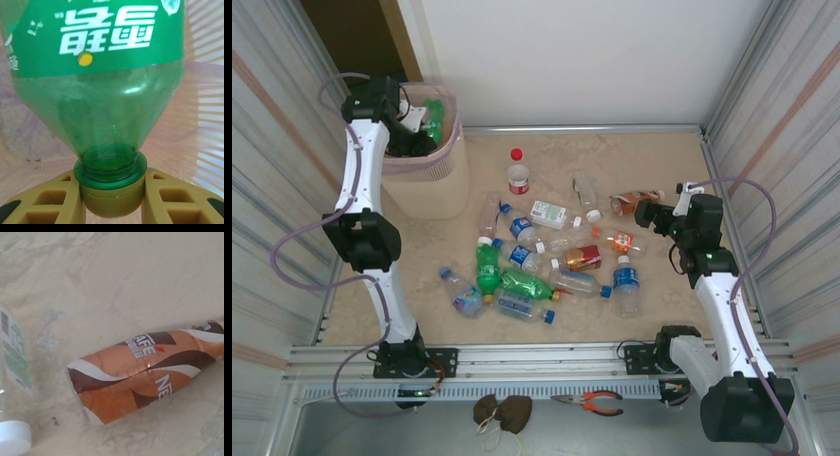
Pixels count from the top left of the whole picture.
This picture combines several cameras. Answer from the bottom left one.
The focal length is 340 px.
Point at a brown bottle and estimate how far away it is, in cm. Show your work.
Pixel: (152, 365)
Opposite edges: (154, 333), (177, 389)
Apparent size = sqrt((177 - 154)^2 + (389 - 333)^2) = 61 px
True size ≈ 5.1 cm
Depth = focal length * true size / apparent size = 340 * 5.1 / 61 = 28.4 cm
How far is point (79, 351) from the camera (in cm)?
36.3
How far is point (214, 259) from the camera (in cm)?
37.5
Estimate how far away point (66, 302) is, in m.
0.407
